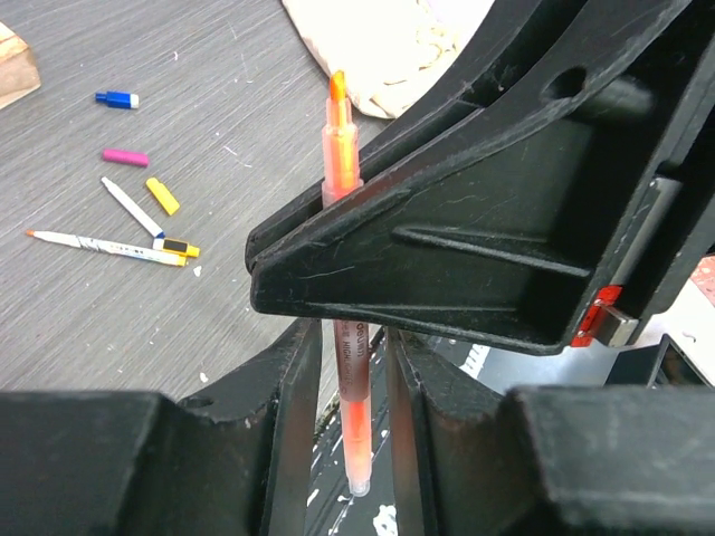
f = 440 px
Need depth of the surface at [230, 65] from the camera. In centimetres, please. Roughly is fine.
Roughly 55 cm.
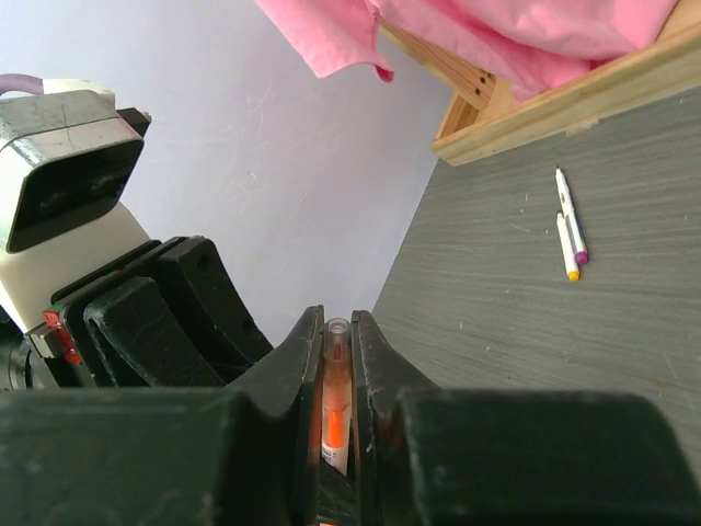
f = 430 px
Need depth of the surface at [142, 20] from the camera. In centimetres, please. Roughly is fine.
Roughly 61 cm.
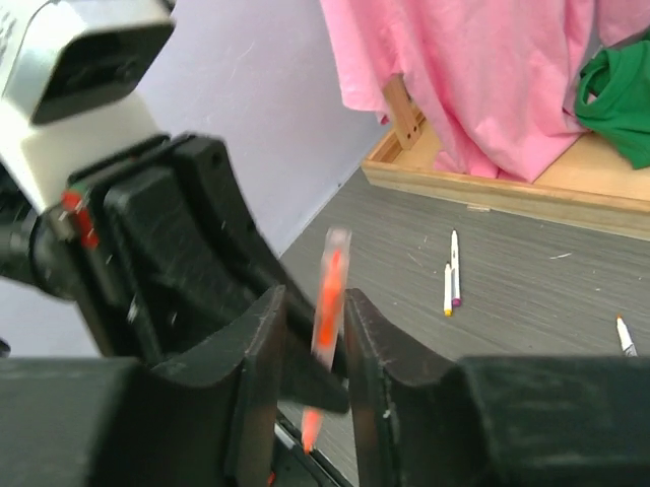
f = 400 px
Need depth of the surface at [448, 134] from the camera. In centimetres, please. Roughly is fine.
Roughly 54 cm.
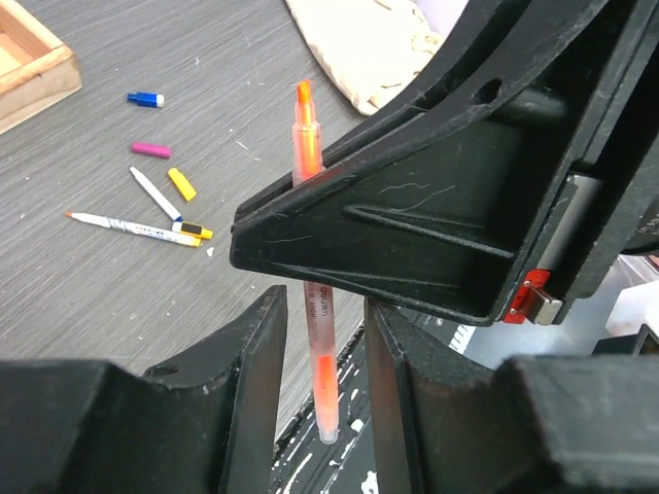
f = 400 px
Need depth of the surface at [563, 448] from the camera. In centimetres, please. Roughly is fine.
Roughly 3 cm.
